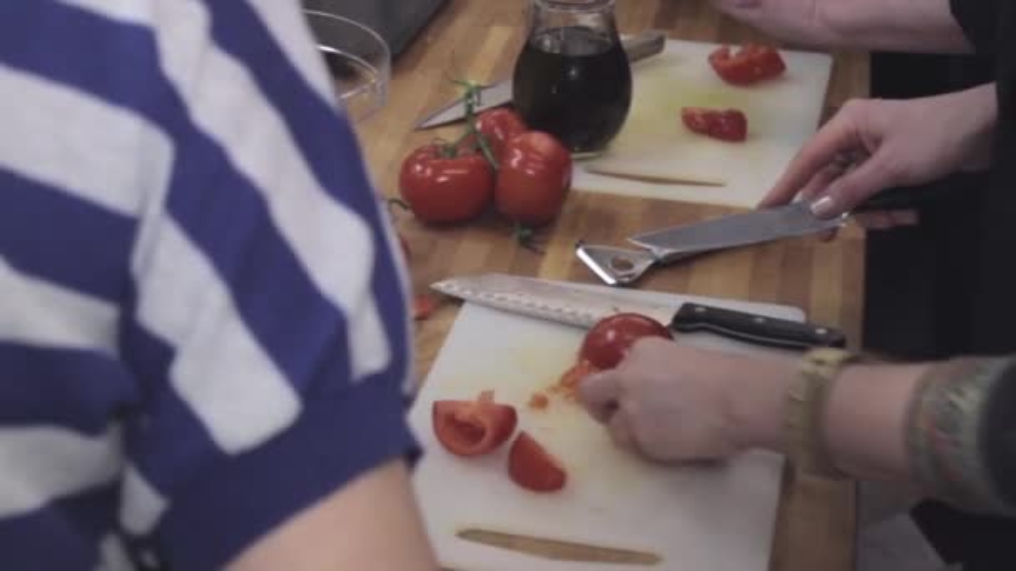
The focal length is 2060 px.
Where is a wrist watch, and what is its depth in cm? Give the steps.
Position in the image: (812, 411)
Edges: (806, 473), (821, 348)
Size in the image = √((821 - 806)² + (473 - 348)²) = 126 px
Real size ≈ 8.0 cm
Distance from the camera = focal length · real size / size in the image = 2060 · 8.0 / 126 = 130.8 cm
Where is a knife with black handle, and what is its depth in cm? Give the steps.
Position in the image: (615, 301)
Edges: (435, 284), (843, 341)
Size in the image = √((843 - 435)² + (341 - 284)²) = 412 px
Real size ≈ 30.9 cm
Distance from the camera = focal length · real size / size in the image = 2060 · 30.9 / 412 = 154.5 cm
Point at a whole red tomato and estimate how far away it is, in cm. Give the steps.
Position in the image: (533, 179)
Edges: (523, 224), (543, 132)
Size in the image = √((543 - 523)² + (224 - 132)²) = 94 px
Real size ≈ 7.5 cm
Distance from the camera = focal length · real size / size in the image = 2060 · 7.5 / 94 = 164.4 cm
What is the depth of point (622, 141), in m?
1.802
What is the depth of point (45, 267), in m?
0.881
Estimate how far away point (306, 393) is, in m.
0.893
